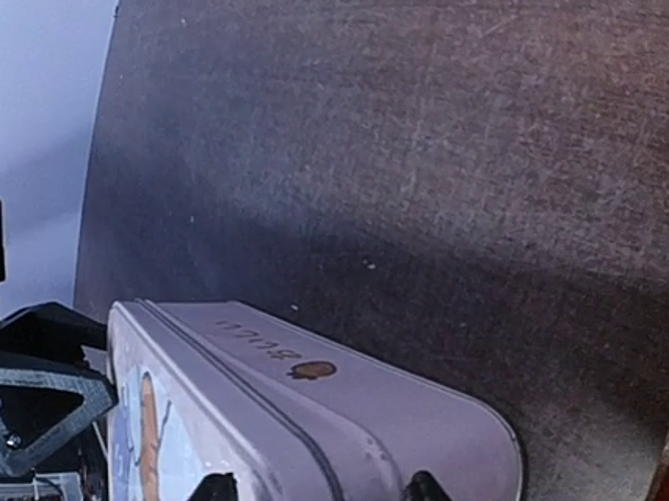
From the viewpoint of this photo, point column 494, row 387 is 13.6 cm away.
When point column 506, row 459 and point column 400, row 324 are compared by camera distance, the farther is point column 400, row 324.
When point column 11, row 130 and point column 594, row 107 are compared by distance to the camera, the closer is point column 594, row 107.
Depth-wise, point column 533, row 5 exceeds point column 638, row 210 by 2.1 cm.
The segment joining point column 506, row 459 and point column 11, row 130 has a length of 66.5 cm.
